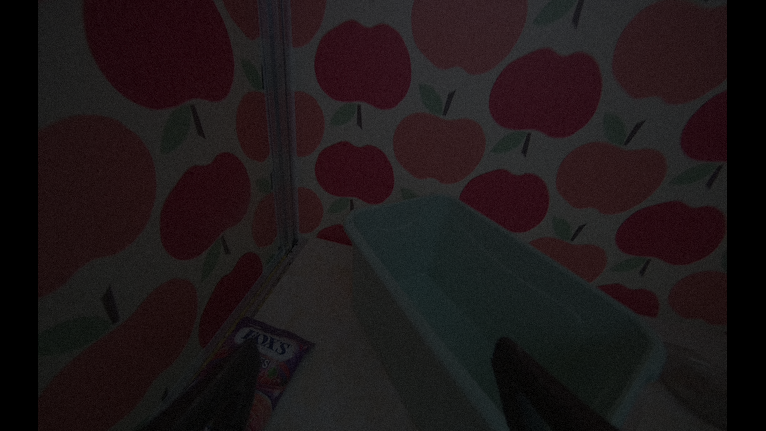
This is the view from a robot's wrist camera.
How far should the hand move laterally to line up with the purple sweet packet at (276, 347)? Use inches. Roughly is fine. left: 6 inches
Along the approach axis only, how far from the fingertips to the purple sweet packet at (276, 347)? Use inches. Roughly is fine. 7 inches
